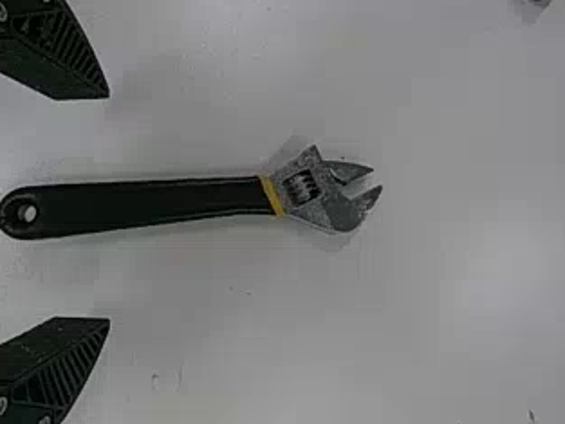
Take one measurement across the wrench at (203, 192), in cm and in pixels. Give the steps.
Actual size: about 19.0 cm
Edge pixels: (5, 197), (381, 188)
Size in the image = sqrt((381 - 5)^2 + (197 - 188)^2) = 376 px
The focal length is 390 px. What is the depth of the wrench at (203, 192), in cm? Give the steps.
Distance = focal length * actual size / size in the image = 390 * 19.0 / 376 = 19.7 cm
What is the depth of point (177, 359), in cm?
19.7
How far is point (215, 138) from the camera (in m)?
0.213
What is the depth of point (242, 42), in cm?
22.2
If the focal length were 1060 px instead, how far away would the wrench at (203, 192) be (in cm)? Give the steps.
Distance = focal length * actual size / size in the image = 1060 * 19.0 / 376 = 53.6 cm
